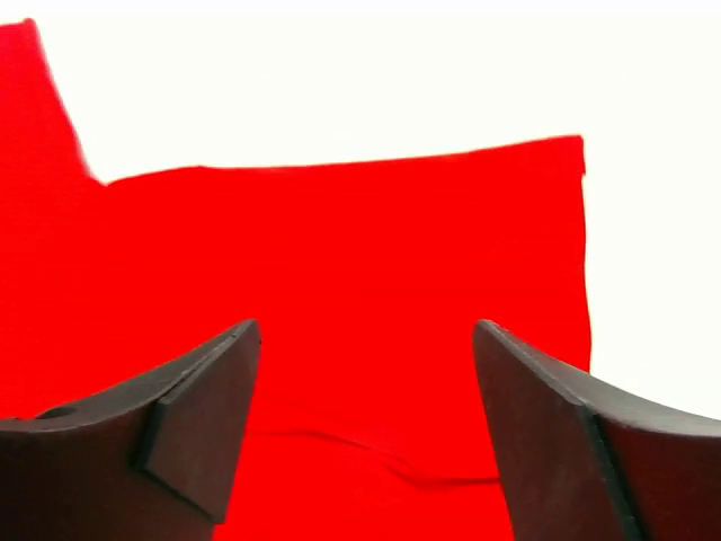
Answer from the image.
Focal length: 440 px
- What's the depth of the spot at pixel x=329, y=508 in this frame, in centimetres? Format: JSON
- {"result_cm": 35.8}
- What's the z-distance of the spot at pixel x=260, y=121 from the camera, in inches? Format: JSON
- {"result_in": 13.5}
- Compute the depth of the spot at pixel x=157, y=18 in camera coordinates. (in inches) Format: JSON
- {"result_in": 13.5}
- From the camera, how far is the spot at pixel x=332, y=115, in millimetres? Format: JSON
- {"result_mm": 338}
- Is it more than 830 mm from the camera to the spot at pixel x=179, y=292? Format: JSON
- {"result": false}
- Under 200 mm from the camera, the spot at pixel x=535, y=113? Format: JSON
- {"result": false}
